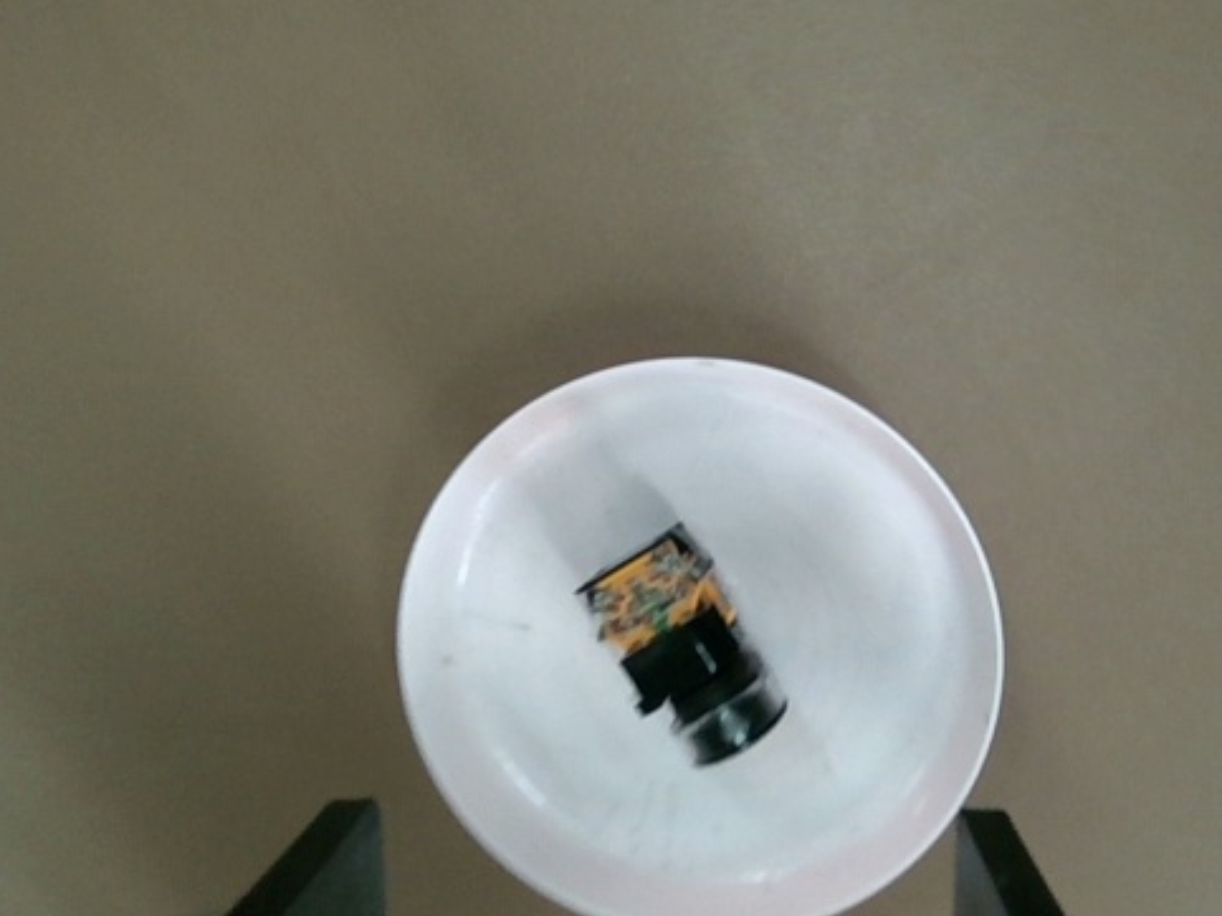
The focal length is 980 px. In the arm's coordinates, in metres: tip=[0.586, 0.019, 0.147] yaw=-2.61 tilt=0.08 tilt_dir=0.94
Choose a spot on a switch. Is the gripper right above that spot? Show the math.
Switch: pixel (679, 649)
Going straight down, the gripper lands at: (731, 622)
Gap right in the image ≈ -0.015 m
Gap up in the image ≈ -0.005 m
Image right, in the arm's axes = (cos(yaw), sin(yaw)) = (cos(-2.61), sin(-2.61)) = (-0.862, -0.507)
Image up, in the arm's axes = (-sin(yaw), cos(yaw)) = (0.507, -0.862)
Move = gap right × image right + gap up × image up = -0.015 × (-0.862, -0.507) + (-0.005) × (0.507, -0.862) = (0.010, 0.012) m
Goal = tip + move = (0.586, 0.019) + (0.010, 0.012) = (0.596, 0.031) m
Length of the move = √(0.010² + 0.012²) = 0.016 m
Lined up (within 0.02 m)? 0.016 < 0.02, so yes
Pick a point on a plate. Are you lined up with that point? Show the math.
Plate: pixel (535, 750)
Going straight down, the gripper lands at: (731, 622)
Gap right in the image ≈ -0.066 m
Gap up in the image ≈ -0.048 m
Image right, in the arm's axes = (cos(yaw), sin(yaw)) = (cos(-2.61), sin(-2.61)) = (-0.862, -0.507)
Image up, in the arm's axes = (-sin(yaw), cos(yaw)) = (0.507, -0.862)
Move = gap right × image right + gap up × image up = -0.066 × (-0.862, -0.507) + (-0.048) × (0.507, -0.862) = (0.033, 0.075) m
Goal = tip + move = (0.586, 0.019) + (0.033, 0.075) = (0.619, 0.094) m
Length of the move = √(0.033² + 0.075²) = 0.082 m
Lined up (within 0.02 m)? 0.082 ≥ 0.02, so no
